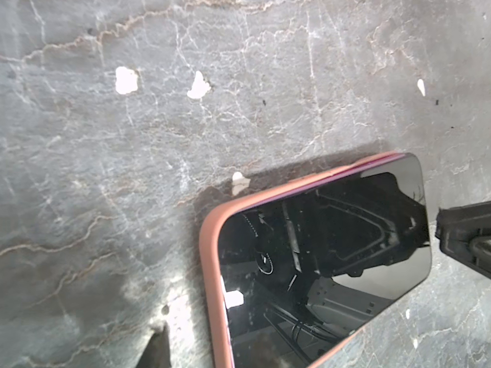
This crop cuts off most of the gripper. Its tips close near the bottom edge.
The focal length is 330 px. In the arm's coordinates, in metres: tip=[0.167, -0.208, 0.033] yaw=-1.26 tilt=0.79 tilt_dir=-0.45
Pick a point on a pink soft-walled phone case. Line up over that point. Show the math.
Pink soft-walled phone case: at (225, 210)
Going straight down, the gripper lands at: (163, 319)
Offset right in the image: about 0.020 m
Offset up in the image: about 0.037 m
Image right, in the arm's axes = (cos(yaw), sin(yaw)) = (cos(-1.26), sin(-1.26)) = (0.306, -0.952)
Image up, in the arm's axes = (-sin(yaw), cos(yaw)) = (0.952, 0.306)
Move = offset right * image right + offset up * image up = 0.020 * (0.306, -0.952) + 0.037 * (0.952, 0.306) = (0.041, -0.008) m
Goal = tip + move = (0.167, -0.208) + (0.041, -0.008) = (0.208, -0.216) m
Distance to move = sqrt(0.041^2 + (-0.008)^2) = 0.042 m
Lined up to begin with (within 0.02 m)? 0.042 >= 0.02, so no
